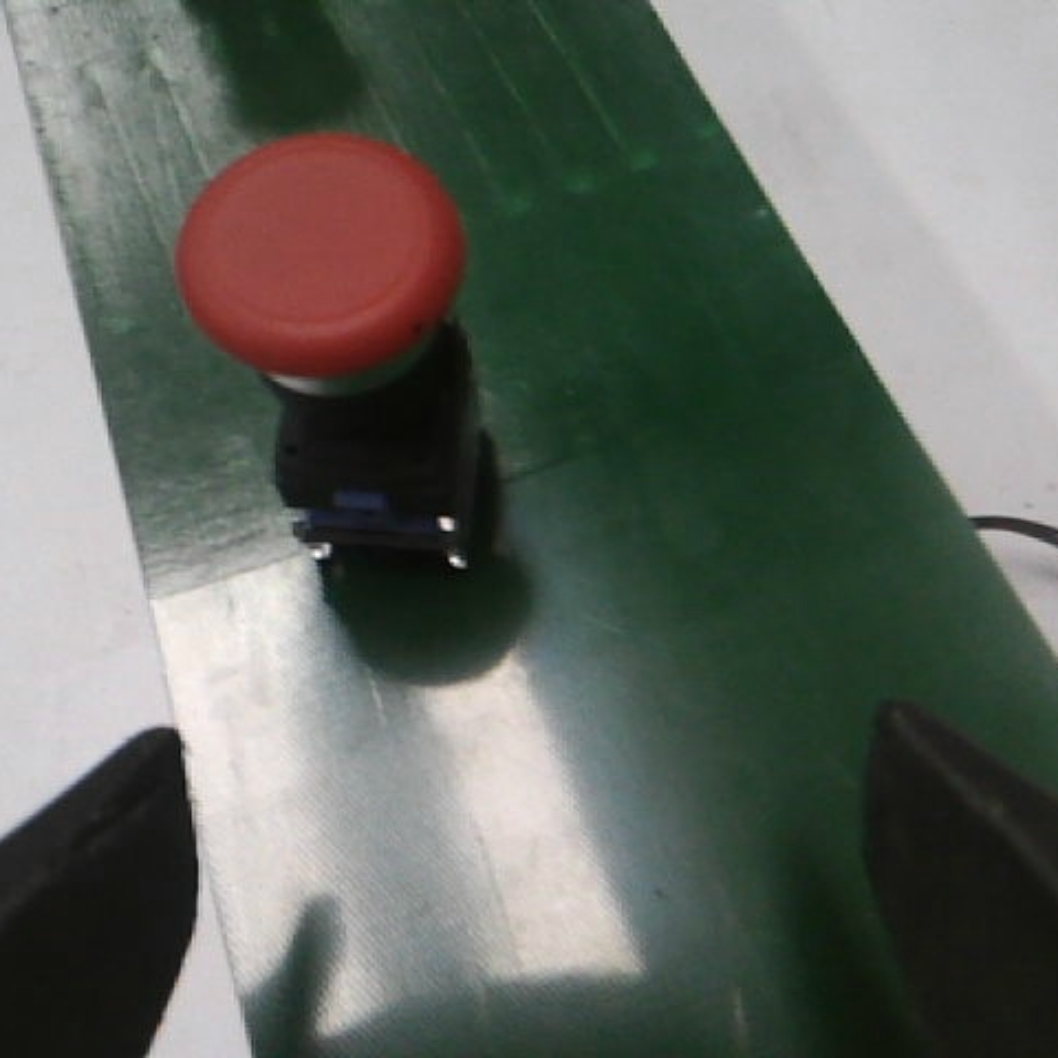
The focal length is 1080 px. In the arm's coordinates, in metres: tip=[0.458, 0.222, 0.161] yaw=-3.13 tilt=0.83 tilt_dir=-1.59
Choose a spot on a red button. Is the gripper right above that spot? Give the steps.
Red button: pixel (318, 258)
Spot straight below the gripper: (534, 890)
Error right in the picture ~ -0.026 m
Error up in the picture ~ 0.062 m
Picture right, in the arm's axes = (cos(yaw), sin(yaw)) = (cos(-3.13), sin(-3.13)) = (-1.000, -0.012)
Picture up, in the arm's axes = (-sin(yaw), cos(yaw)) = (0.012, -1.000)
Move = error right * picture right + error up * picture up = -0.026 * (-1.000, -0.012) + 0.062 * (0.012, -1.000) = (0.027, -0.062) m
Goal = tip + move = (0.458, 0.222) + (0.027, -0.062) = (0.485, 0.160) m
Length of the move = sqrt(0.027**2 + (-0.062)**2) = 0.068 m
Lined up (within 0.02 m)? 0.068 >= 0.02, so no
